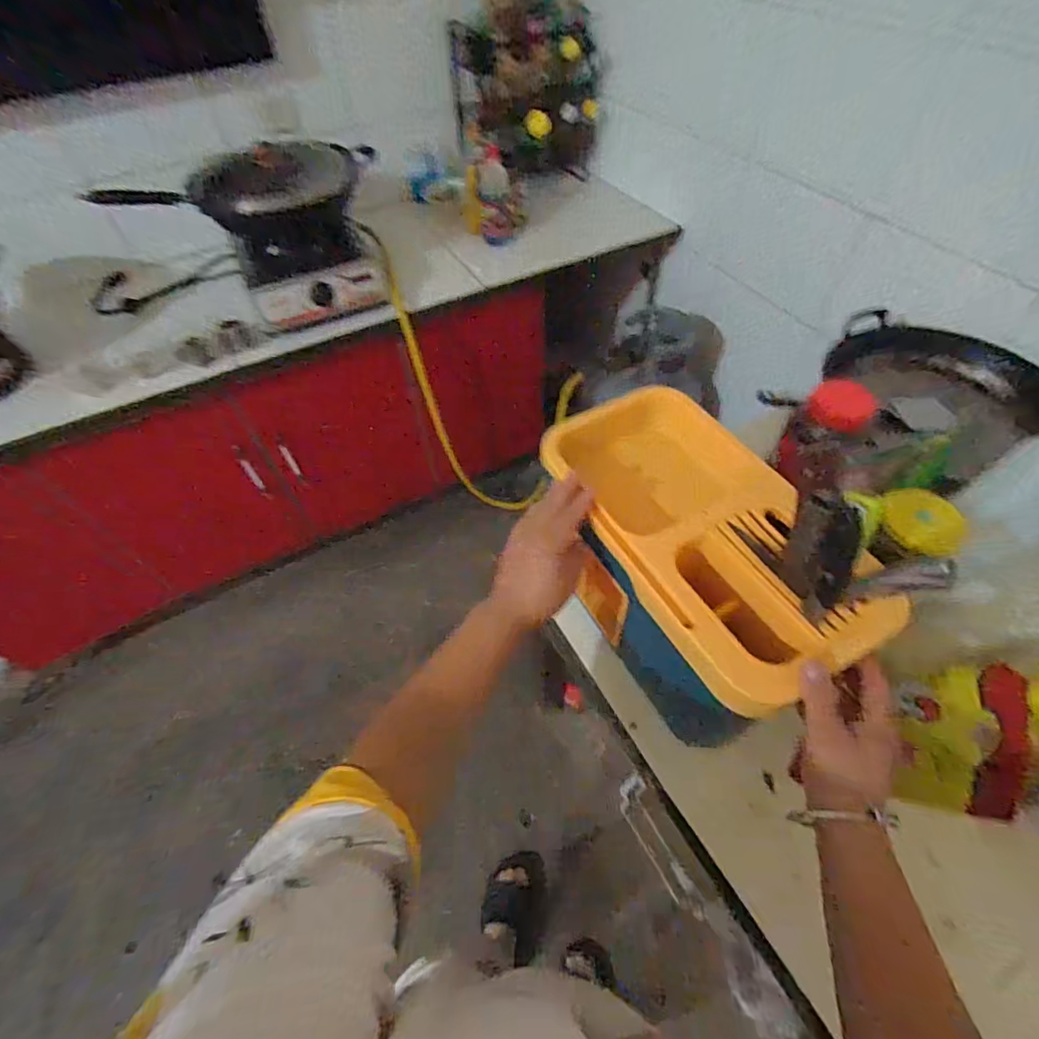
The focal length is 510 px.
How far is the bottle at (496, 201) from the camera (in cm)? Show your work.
Endpoints: (492, 143), (498, 245)
Actual size ≈ 27.4 cm
Apparent size = √((498 − 492)² + (245 − 143)²) = 102 px
Distance from the camera = focal length × actual size ÷ apparent size = 510 × 27.4 ÷ 102 = 137.0 cm
